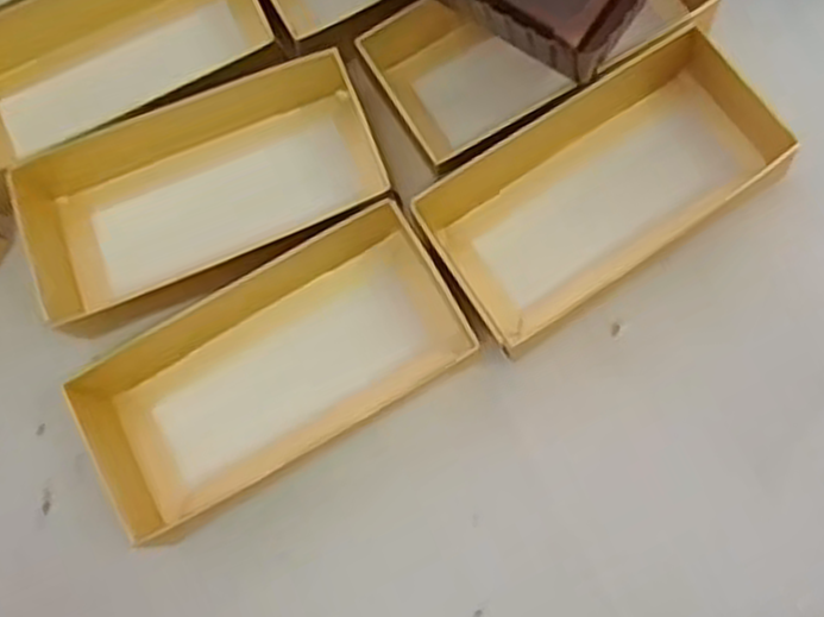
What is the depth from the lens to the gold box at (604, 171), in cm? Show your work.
Opposite edges: (457, 280), (750, 84)
Actual size across the view ≈ 11.8 cm
Apparent size = √((750 - 457)² + (280 - 84)²) = 353 px
Focal length ≈ 950 px
Distance = focal length · actual size / apparent size = 950 · 11.8 / 353 = 31.8 cm
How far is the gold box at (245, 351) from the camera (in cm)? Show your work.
Opposite edges: (95, 469), (439, 271)
Actual size across the view ≈ 12.9 cm
Apparent size = √((439 - 95)² + (469 - 271)²) = 397 px
Distance = focal length · actual size / apparent size = 950 · 12.9 / 397 = 30.9 cm
